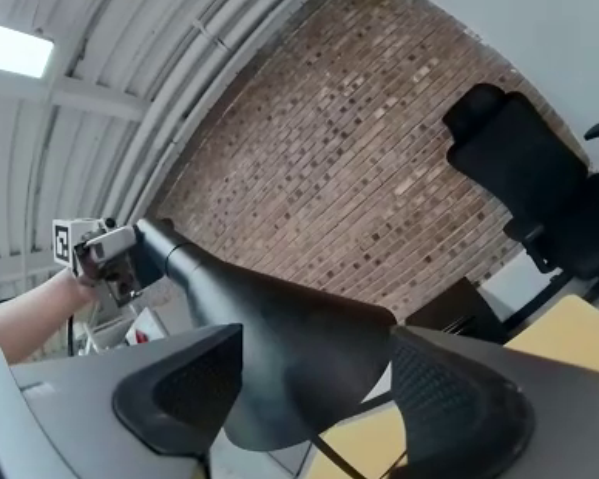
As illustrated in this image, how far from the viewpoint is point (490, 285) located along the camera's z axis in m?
1.096

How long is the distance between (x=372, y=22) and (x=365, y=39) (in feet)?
0.475

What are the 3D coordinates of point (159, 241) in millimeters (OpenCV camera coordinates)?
(-157, 5, 244)

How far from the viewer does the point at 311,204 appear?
145.1cm

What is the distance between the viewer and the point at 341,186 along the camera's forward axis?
1351mm

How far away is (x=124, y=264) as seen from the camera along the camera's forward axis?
315mm

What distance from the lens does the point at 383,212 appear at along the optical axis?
1282 millimetres

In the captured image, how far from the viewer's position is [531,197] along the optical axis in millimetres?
742

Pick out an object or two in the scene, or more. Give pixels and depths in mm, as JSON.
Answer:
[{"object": "flared shade", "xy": [281, 356], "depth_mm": 136}]

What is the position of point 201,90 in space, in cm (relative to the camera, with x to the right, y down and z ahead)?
(-75.1, -109.1, 147.0)

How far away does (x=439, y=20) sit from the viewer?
91.6cm

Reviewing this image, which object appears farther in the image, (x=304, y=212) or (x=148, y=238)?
(x=304, y=212)

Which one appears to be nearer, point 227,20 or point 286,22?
point 227,20

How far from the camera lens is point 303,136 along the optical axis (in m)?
1.393

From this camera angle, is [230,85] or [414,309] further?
[230,85]

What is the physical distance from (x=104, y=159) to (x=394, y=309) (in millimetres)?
2640

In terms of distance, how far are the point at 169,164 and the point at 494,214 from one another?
8.055 feet

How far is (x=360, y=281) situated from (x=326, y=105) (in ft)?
3.679
